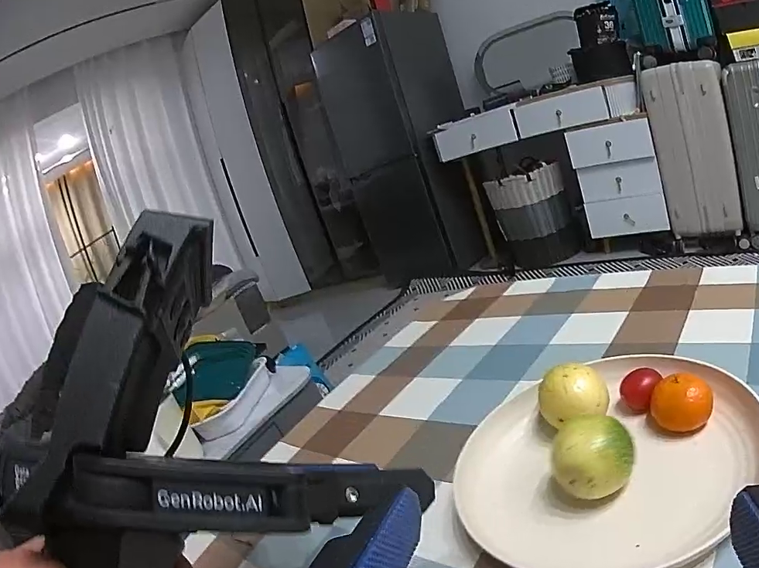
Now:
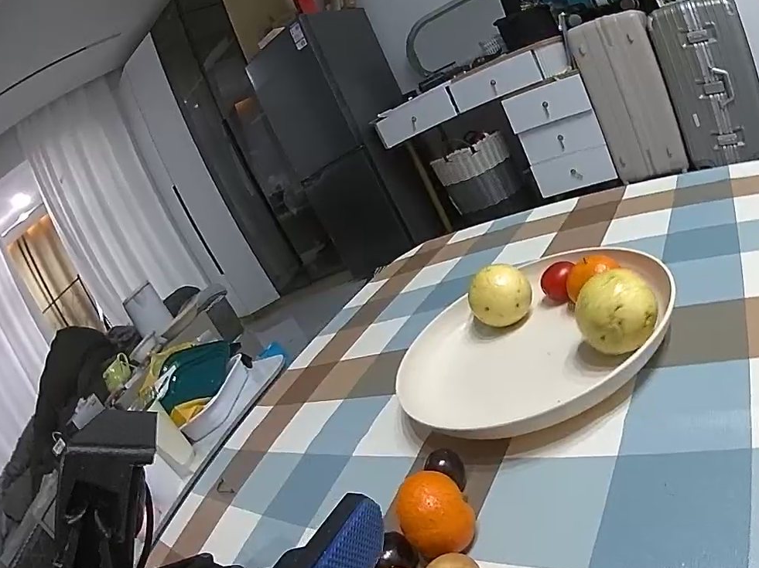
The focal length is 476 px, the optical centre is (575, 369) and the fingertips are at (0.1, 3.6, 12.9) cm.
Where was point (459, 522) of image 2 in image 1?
out of view
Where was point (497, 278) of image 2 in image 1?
[573, 383]
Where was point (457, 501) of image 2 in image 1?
out of view
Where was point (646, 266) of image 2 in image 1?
[741, 397]
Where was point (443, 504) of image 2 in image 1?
out of view
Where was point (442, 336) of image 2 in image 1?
[503, 431]
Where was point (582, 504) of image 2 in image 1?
out of view
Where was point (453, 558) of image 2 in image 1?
out of view
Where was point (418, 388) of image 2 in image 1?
[478, 501]
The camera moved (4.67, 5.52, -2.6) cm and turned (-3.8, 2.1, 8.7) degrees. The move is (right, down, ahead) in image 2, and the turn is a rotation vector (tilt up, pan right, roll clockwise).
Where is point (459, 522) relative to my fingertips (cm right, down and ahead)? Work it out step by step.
In image 1: out of view, so can't triangulate
Estimated depth: about 20.5 cm
Right of the camera: about -5.3 cm
Down from the camera: about 7.0 cm
Offset = (right, down, depth) - fingertips = (-5.3, 7.0, 20.5) - (0.1, 3.6, 12.9) = (-5.4, 3.4, 7.6) cm
Would closing now pinch that exact spot? no
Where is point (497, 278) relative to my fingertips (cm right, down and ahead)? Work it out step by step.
In image 1: (573, 383)
Lens distortion: small
With the camera's turn undone = (573, 383) rotated by (3.8, -2.1, -8.7) degrees = (555, 353)
Disparity in y = 353 - 278 = 75 px
Pixels from centre = 353 - 369 = -16 px
Depth = (focal length * move down - pixels from centre * move ahead) / disparity = (476 * 5.52 - (-16) * (-2.6)) / 75 = (2627.52 - 41.6) / 75 = 2585.92 / 75 = 34.5 cm
Right of the camera: about -5.8 cm
Down from the camera: about -6.8 cm
Offset = (right, down, depth) - fingertips = (-5.8, -6.8, 34.5) - (0.1, 3.6, 12.9) = (-5.9, -10.4, 21.6) cm
Would closing now pinch that exact spot? no
